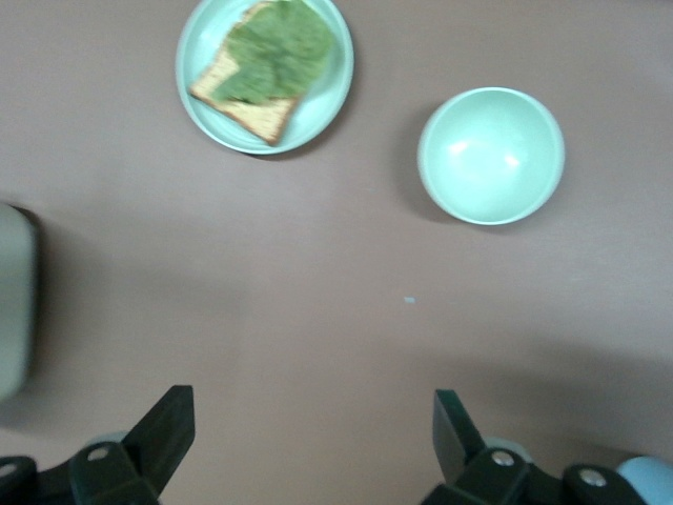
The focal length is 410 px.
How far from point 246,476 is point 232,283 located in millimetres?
239

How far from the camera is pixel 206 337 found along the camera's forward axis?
1.631ft

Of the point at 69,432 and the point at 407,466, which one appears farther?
the point at 69,432

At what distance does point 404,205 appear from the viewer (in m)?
0.46

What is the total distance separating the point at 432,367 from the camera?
467 mm

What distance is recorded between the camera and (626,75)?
42.9 centimetres

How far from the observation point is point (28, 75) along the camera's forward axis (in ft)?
1.67

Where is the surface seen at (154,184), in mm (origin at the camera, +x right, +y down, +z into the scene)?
(-227, -88, 496)

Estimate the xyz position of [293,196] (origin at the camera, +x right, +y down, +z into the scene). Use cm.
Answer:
(-5.4, -7.1, 47.6)

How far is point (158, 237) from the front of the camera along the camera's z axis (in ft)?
1.64

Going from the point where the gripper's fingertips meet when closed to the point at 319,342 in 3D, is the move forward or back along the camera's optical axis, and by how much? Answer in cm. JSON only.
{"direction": "forward", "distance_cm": 31.7}

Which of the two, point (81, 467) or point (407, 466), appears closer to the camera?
point (81, 467)

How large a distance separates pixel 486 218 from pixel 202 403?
0.40 m

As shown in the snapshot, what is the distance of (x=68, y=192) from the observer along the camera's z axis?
509 millimetres

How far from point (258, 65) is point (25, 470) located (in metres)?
0.42

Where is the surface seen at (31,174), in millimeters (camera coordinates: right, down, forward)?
(-393, -106, 514)

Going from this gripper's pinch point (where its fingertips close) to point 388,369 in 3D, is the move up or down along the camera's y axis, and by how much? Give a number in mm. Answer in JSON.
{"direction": "down", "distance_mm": 69}

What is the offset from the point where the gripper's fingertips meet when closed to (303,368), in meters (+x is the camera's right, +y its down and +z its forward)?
(-0.033, 0.071, 0.320)

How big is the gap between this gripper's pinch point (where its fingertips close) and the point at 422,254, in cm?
32.3

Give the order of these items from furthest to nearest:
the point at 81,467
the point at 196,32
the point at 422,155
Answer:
the point at 196,32 → the point at 422,155 → the point at 81,467

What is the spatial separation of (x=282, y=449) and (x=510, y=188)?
401 mm

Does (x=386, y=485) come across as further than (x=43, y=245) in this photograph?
No

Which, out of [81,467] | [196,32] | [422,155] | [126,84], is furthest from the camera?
[126,84]

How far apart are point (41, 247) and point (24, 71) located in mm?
222

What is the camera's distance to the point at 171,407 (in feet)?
0.43

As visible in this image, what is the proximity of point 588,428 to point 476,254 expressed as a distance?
9.08 inches

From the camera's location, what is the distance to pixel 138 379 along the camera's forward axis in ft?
1.67
